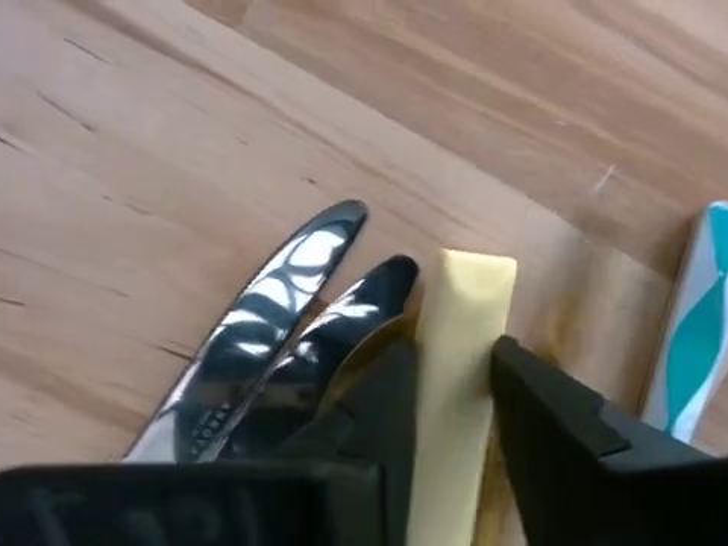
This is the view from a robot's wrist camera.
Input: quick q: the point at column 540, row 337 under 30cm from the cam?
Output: Yes.
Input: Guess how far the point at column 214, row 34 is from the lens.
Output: ~11.1cm.
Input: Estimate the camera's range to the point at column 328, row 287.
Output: ~11.6cm.
